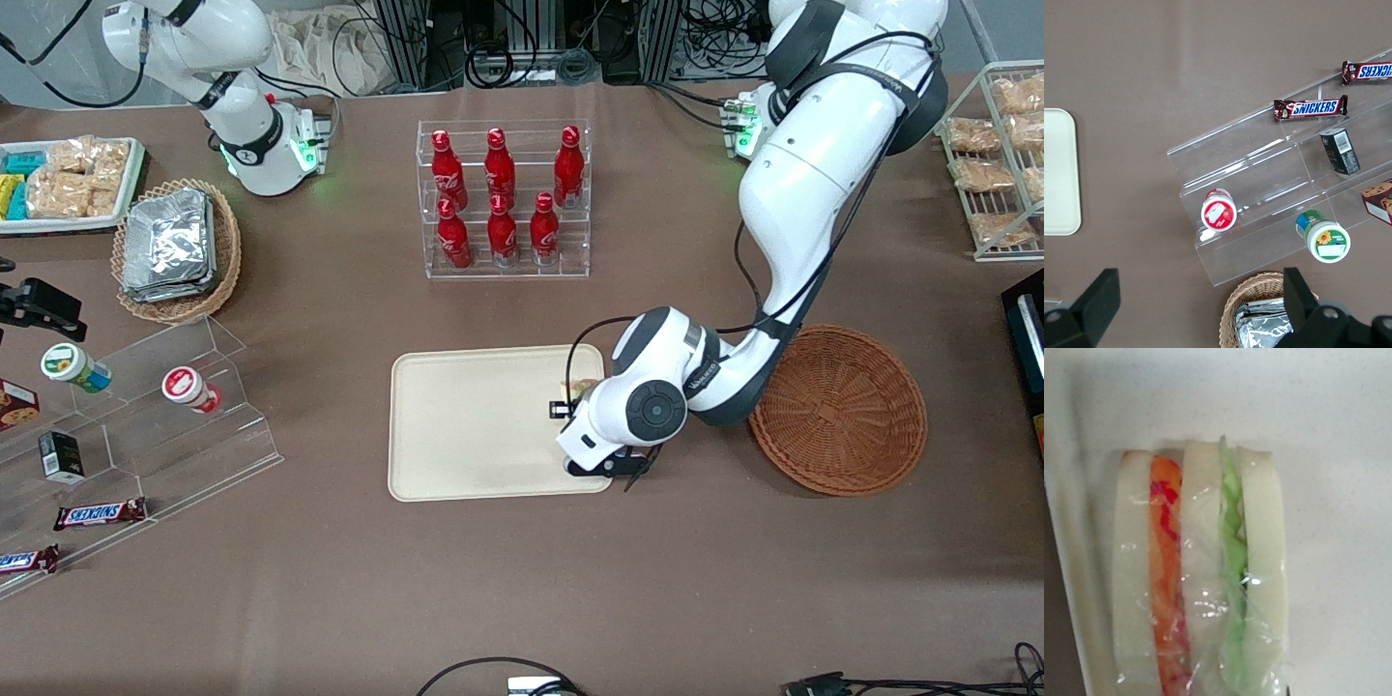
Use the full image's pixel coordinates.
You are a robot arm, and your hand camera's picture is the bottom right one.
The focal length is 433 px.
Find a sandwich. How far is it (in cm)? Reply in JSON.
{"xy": [1198, 617], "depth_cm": 11.2}
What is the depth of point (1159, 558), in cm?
11.8
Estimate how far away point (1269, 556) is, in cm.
12.1
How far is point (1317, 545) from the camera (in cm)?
17.9
